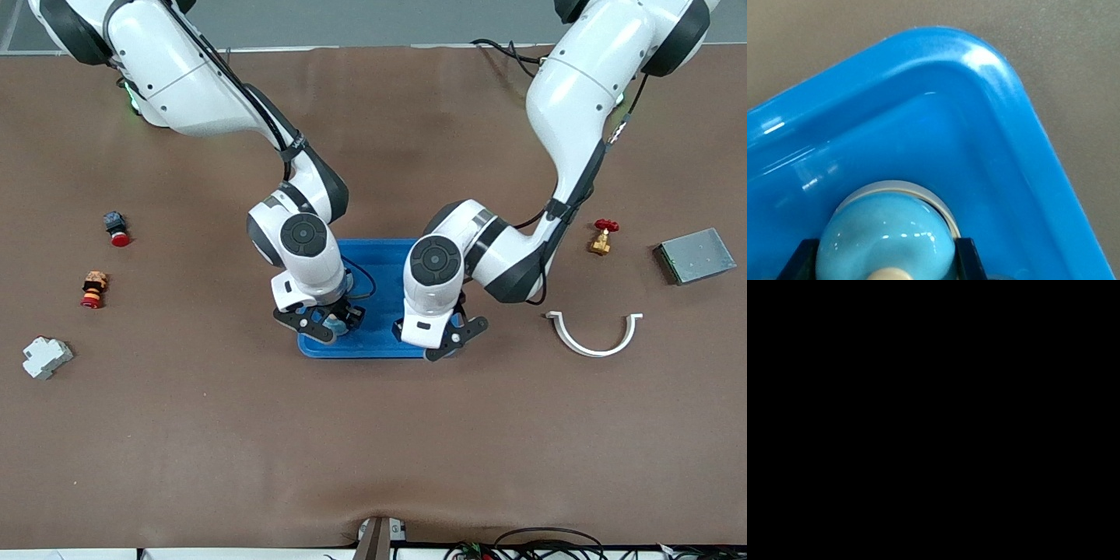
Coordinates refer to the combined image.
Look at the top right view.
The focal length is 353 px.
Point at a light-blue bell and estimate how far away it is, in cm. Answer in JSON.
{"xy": [876, 233], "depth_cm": 12.6}
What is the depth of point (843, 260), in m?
0.13
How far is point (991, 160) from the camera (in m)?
0.16
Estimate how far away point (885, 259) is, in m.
0.12
